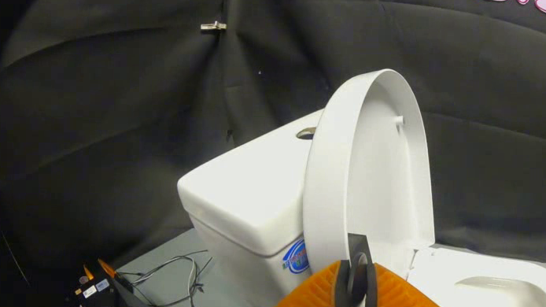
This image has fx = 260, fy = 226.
Of the two, pixel <488, 42> and the flush button, which one is farther back?
pixel <488, 42>

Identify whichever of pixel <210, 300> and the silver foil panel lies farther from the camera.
not in the image

What's the depth of pixel <248, 171> in this frame? Give it in millimetres.
224 millimetres

Depth to the tank, please. Give it in millimetres.
184 millimetres

Can you tell how far the pale grey floor panel at <180, 275> is from the camera? Give it in millimetres.
830 millimetres

Find the small round blue sticker and give the pixel.
<296, 257>

quick check: pixel <477, 207> or pixel <211, 127> closer to cam?
pixel <477, 207>

